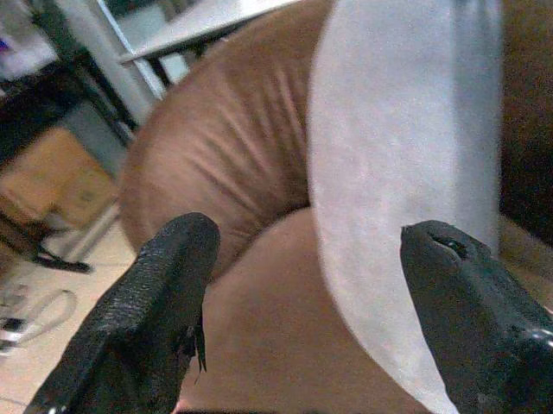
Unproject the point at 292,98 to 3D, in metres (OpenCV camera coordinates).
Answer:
(0.023, -0.210, 0.677)

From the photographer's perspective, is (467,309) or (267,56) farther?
(267,56)

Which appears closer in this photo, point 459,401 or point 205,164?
point 459,401

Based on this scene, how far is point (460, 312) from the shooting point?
7.2cm

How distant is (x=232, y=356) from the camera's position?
0.560 metres

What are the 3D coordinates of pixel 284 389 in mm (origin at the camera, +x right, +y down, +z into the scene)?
(6, 255, 494)

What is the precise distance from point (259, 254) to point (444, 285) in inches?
25.93

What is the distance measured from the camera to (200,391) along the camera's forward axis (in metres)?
0.559

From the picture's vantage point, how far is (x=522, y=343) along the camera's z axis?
5.8 cm

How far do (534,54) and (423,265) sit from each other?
52.7 cm

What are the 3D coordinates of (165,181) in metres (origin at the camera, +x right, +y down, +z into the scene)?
(-0.211, -0.048, 0.644)

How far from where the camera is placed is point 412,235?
94 mm

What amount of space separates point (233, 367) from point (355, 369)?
0.626ft

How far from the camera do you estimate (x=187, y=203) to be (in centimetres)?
65.9

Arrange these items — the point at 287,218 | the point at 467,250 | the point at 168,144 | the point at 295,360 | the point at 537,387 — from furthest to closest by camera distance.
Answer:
the point at 287,218 > the point at 168,144 > the point at 295,360 > the point at 467,250 > the point at 537,387

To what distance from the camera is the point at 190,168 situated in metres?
0.667

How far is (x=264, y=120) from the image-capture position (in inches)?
27.38

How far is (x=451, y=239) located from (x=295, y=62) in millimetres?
645

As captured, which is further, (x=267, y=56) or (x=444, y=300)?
(x=267, y=56)

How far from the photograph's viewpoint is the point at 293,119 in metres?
0.688

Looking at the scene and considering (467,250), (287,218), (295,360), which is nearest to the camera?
(467,250)

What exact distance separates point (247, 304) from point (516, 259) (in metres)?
0.433
